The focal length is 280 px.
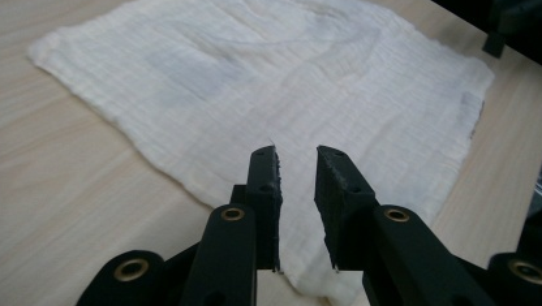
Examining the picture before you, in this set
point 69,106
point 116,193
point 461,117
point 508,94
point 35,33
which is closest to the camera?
point 116,193

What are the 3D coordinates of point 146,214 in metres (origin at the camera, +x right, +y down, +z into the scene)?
(-0.071, 0.035, 0.161)

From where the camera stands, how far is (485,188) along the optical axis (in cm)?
21.3

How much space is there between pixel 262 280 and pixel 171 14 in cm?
23.0

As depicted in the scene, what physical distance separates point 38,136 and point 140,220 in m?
0.09

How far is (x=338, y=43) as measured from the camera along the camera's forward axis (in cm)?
27.1

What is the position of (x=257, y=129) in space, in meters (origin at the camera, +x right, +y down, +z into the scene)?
(-0.010, -0.017, 0.203)

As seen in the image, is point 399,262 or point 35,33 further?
point 35,33

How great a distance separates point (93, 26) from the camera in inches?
8.89

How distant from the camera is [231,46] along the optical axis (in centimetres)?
24.2

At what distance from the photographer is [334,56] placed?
0.26m

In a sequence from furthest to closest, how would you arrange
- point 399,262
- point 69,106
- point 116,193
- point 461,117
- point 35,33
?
point 461,117 > point 35,33 > point 69,106 > point 116,193 > point 399,262

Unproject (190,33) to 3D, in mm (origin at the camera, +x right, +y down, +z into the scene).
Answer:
(-69, -103, 242)

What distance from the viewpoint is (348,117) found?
22.4 cm

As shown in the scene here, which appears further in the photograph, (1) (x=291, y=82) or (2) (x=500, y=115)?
(2) (x=500, y=115)

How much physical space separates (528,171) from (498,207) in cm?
5.6

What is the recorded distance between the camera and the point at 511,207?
8.19 inches

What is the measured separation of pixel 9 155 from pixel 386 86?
0.28m

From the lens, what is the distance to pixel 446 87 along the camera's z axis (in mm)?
265

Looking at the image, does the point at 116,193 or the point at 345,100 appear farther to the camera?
the point at 345,100

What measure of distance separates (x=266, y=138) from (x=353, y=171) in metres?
0.12

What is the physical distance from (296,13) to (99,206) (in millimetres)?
244

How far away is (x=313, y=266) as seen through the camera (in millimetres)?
163
